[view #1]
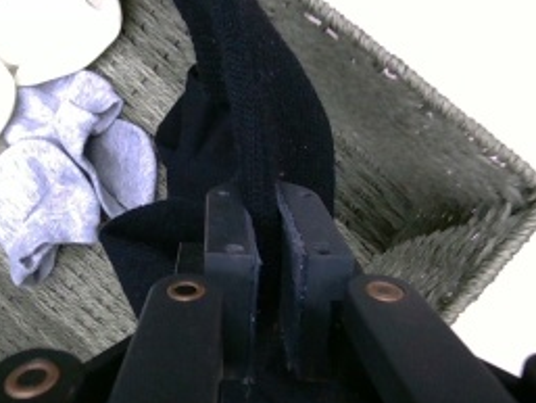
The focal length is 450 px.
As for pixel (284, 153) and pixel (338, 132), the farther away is pixel (338, 132).
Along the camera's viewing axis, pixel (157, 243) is 160 mm out.
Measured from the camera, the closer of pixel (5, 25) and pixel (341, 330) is pixel (341, 330).
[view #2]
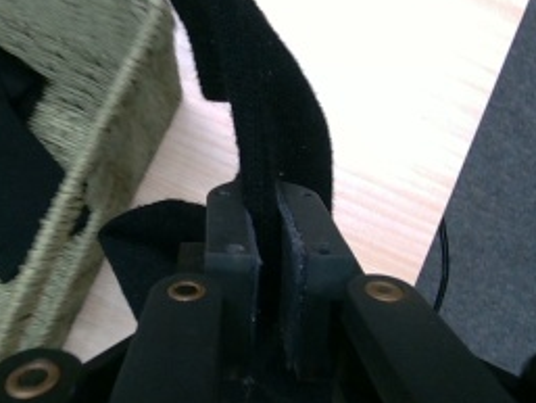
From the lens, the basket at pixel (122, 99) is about 174 mm away.
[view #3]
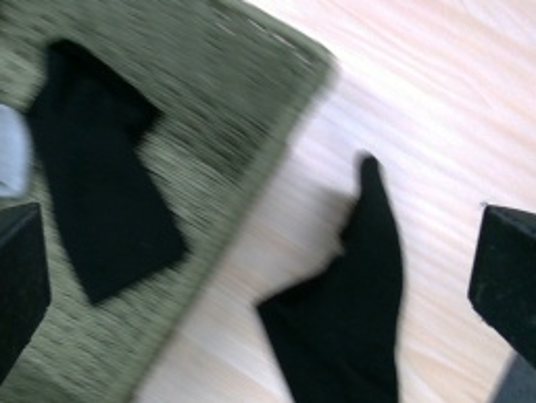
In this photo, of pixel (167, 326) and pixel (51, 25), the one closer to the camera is pixel (167, 326).
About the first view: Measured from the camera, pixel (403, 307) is 72 mm away.
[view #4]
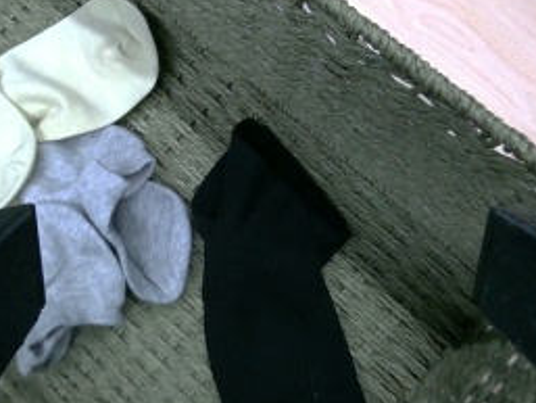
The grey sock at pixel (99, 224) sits 207 mm from the camera.
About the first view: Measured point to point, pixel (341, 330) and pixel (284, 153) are 74 mm apart.
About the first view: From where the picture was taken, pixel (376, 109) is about 222 mm away.
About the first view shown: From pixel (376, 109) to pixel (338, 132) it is 69 mm.
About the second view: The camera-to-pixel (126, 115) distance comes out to 188 mm.
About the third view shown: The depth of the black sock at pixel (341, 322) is 293 mm.
